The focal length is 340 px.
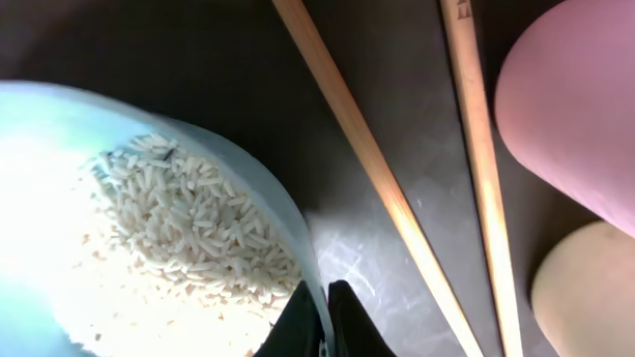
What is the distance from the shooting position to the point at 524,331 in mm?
129

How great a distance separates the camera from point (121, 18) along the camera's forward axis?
94 mm

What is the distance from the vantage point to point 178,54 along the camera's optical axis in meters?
0.097

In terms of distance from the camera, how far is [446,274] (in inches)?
4.76

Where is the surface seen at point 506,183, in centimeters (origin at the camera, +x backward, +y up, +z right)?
(-11.2, -0.2, 6.3)

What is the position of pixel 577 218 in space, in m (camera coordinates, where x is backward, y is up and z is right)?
(-0.116, -0.014, 0.091)

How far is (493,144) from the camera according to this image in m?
0.107

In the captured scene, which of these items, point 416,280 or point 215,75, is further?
point 416,280

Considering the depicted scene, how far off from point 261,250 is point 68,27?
84mm

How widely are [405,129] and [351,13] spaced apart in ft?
0.124

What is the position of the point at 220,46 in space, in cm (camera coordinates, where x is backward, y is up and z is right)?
(-9.7, 3.8, -2.8)

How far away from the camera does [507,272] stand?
0.389 ft

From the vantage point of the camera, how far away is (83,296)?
4.29 inches

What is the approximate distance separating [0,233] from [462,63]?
0.483ft

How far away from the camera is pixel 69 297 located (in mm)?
109

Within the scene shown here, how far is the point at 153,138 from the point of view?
10.0cm

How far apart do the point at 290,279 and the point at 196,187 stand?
0.041 m

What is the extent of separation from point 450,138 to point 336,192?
0.040 meters

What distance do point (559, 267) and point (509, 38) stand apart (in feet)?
0.261
